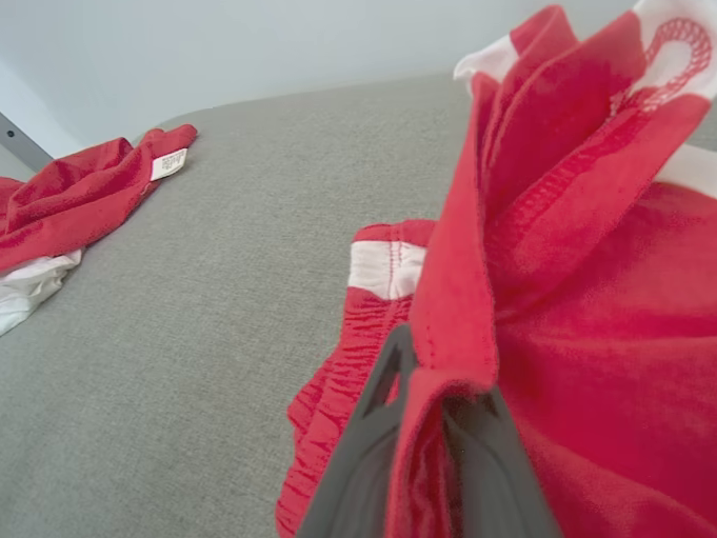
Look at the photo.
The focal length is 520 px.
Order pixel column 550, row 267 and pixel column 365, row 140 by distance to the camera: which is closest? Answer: pixel column 550, row 267
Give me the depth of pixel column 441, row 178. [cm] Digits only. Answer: 27.9
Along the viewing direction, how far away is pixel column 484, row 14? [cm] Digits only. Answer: 49.5
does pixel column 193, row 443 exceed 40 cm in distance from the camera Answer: No.
